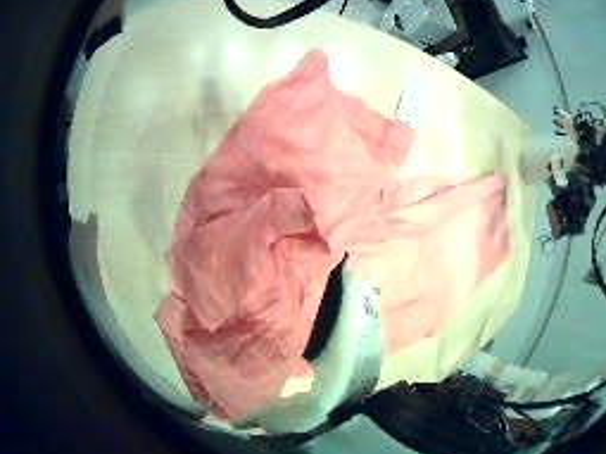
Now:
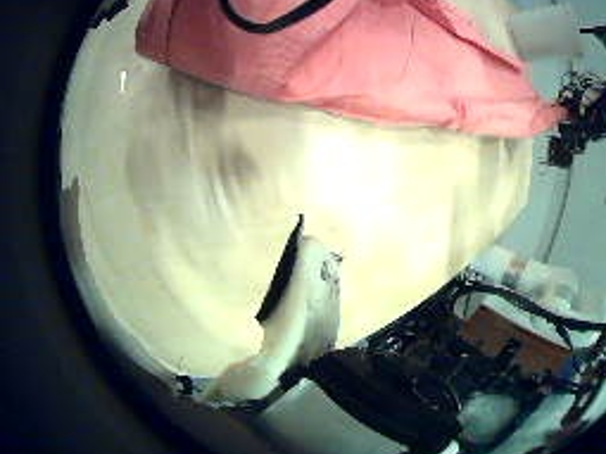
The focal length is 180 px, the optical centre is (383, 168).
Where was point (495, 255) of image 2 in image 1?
[481, 359]
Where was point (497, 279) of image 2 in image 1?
[481, 379]
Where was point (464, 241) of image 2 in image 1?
[451, 361]
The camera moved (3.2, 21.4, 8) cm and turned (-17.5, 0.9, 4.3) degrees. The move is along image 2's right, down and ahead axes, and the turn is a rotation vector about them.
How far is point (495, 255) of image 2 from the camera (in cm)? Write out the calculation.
Match in image 1: (481, 359)
Lens distortion: too large to triangulate
Depth by eye ≈ 40.2 cm
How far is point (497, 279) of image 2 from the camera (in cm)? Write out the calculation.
Match in image 1: (481, 379)
Lens distortion: too large to triangulate
Depth by eye ≈ 36.9 cm
